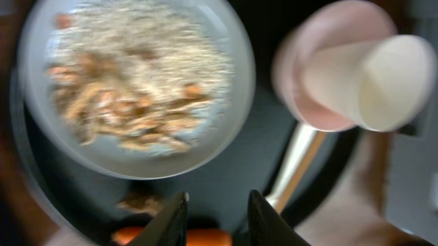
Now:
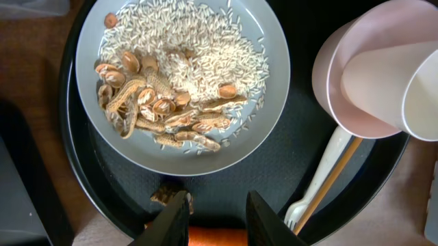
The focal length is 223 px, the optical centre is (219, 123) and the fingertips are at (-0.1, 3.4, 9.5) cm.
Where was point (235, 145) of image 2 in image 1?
[204, 145]
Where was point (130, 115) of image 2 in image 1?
[92, 119]
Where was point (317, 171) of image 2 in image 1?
[283, 166]
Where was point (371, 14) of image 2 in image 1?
[324, 13]
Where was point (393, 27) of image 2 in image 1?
[343, 27]
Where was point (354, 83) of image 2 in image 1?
[314, 79]
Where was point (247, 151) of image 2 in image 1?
[216, 150]
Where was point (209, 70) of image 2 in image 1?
[174, 70]
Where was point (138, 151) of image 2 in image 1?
[102, 156]
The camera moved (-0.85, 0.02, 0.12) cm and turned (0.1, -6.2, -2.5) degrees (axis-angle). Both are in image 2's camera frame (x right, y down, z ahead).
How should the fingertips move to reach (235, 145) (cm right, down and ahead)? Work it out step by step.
Same point in image 1: (204, 145)
Lens distortion: small
Without the rotation = (204, 145) rotated by (-0.1, 6.2, 2.5) degrees = (227, 145)
Shift in x = 227 - 235 = -8 px, too small to triangulate
Depth by eye ≈ 23.7 cm
Right of the camera = (x - centre x) * depth / focal length = (235 - 219) * 23.7 / 223 = 1.7 cm
Down from the camera = (y - centre y) * depth / focal length = (145 - 123) * 23.7 / 223 = 2.3 cm
From the fingertips = (right, down, depth) - fingertips = (1.7, 2.3, 23.7) - (-0.1, 3.4, 9.5) = (1.8, -1.1, 14.2) cm
Would closing now pinch that exact spot? no
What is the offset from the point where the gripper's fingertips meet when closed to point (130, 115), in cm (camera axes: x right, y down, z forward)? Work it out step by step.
Same point in image 1: (92, 119)
Lens distortion: small
Without the rotation = (92, 119) rotated by (-0.1, 6.2, 2.5) degrees = (122, 115)
Shift in x = 122 - 130 = -8 px, too small to triangulate
Depth by eye ≈ 20.3 cm
Right of the camera = (x - centre x) * depth / focal length = (130 - 219) * 20.3 / 223 = -8.1 cm
Down from the camera = (y - centre y) * depth / focal length = (115 - 123) * 20.3 / 223 = -0.7 cm
From the fingertips = (right, down, depth) - fingertips = (-8.1, -0.7, 20.3) - (-0.1, 3.4, 9.5) = (-8.0, -4.1, 10.8) cm
Would closing now pinch that exact spot? no
